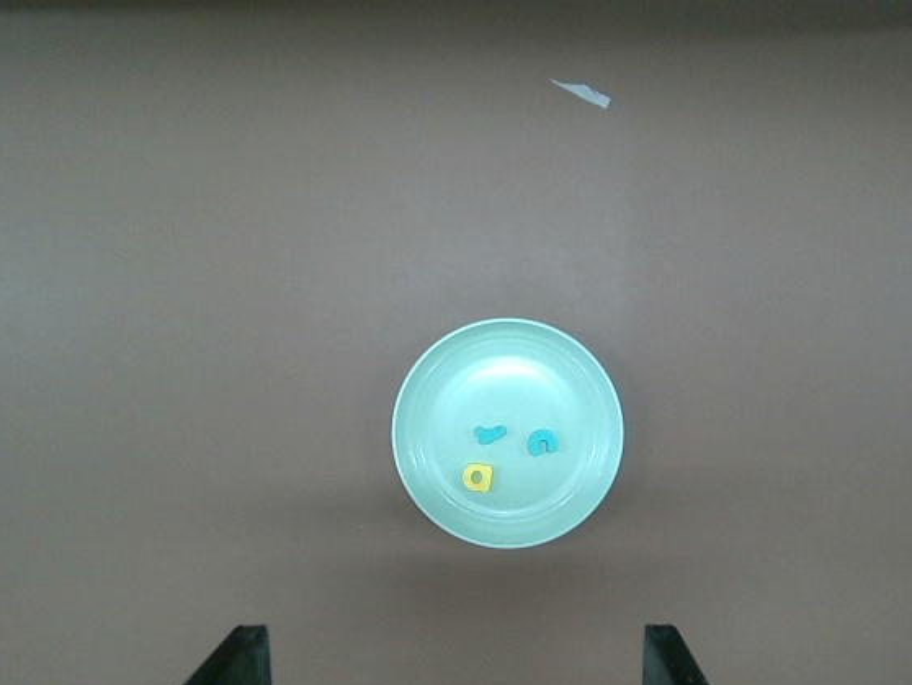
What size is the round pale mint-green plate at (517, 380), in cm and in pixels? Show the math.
Physical span ≈ 19.7 cm
Edges: (393, 433), (623, 433)
Span in pixels = 623 - 393 = 230 px
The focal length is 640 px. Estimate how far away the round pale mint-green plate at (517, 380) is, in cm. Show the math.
Distance from the camera = focal length × physical span / span in pixels = 640 × 19.7 / 230 = 54.8 cm
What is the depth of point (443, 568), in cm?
57.4
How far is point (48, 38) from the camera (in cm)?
54.8
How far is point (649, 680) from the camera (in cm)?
14.2
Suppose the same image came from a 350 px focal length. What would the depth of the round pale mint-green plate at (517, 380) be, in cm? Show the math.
Distance from the camera = focal length × physical span / span in pixels = 350 × 19.7 / 230 = 30.0 cm
